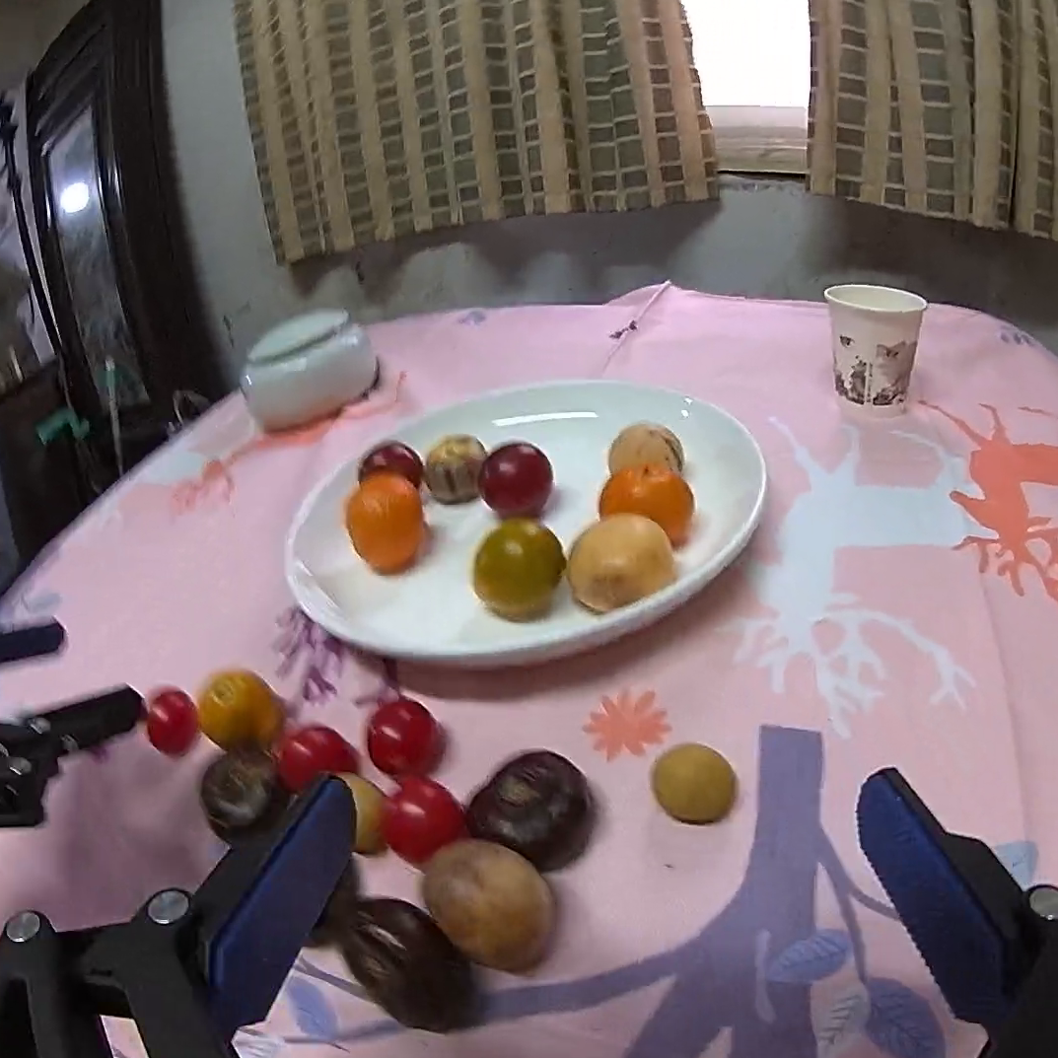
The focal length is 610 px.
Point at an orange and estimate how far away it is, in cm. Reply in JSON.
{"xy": [654, 492], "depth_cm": 26.9}
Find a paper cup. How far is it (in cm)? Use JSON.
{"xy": [873, 318], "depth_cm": 32.5}
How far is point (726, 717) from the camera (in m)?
0.220
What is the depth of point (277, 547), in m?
0.342
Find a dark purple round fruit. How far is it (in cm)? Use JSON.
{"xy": [517, 474], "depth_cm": 30.2}
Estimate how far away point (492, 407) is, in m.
0.392
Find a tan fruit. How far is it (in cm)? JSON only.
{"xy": [620, 559], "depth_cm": 23.7}
